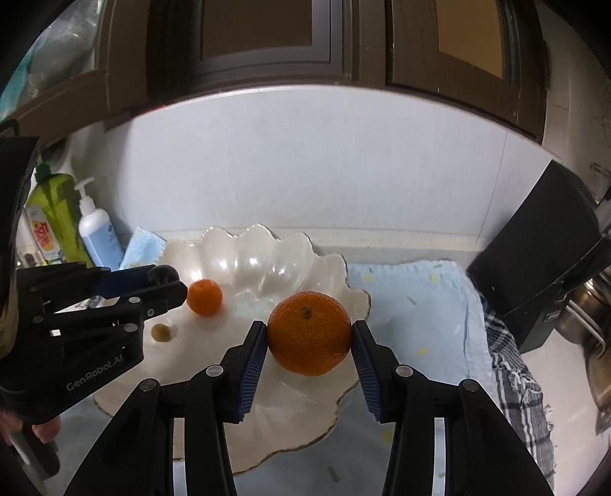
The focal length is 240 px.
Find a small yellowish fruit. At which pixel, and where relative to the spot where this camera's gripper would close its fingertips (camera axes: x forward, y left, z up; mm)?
[160,331], offset (89, 168, -41)

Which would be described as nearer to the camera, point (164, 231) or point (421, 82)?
point (421, 82)

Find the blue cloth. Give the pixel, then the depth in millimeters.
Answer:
(416, 305), 270 millimeters

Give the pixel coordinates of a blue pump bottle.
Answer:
[96,233]

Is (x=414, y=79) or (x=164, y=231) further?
(x=164, y=231)

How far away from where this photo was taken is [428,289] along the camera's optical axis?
0.28 meters

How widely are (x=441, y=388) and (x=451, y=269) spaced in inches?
10.28

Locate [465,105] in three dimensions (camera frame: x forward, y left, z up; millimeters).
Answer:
(244, -244, 244)

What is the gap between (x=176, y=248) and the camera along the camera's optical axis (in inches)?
10.92

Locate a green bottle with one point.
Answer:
[54, 220]

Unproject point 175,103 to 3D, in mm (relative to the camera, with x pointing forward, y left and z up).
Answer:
(211, 169, 200)

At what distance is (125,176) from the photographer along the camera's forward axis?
25.8 centimetres

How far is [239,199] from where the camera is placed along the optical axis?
29.3 centimetres

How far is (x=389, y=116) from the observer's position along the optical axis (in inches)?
8.73

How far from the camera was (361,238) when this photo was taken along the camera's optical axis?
1.053 ft

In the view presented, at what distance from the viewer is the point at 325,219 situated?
31.2cm

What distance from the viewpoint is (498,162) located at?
0.24m

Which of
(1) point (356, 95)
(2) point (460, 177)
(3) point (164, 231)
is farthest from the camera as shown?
(3) point (164, 231)

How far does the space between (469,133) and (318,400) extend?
0.35 meters

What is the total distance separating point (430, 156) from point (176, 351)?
381 millimetres

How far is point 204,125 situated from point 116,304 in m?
0.23

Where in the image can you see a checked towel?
(516, 373)

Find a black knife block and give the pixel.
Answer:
(534,267)
